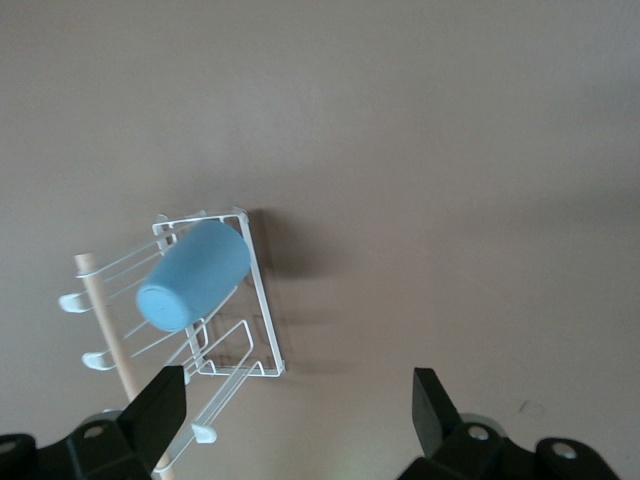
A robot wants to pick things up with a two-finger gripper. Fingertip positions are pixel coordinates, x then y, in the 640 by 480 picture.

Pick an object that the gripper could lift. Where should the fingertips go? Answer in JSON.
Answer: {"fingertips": [[118, 314], [142, 313]]}

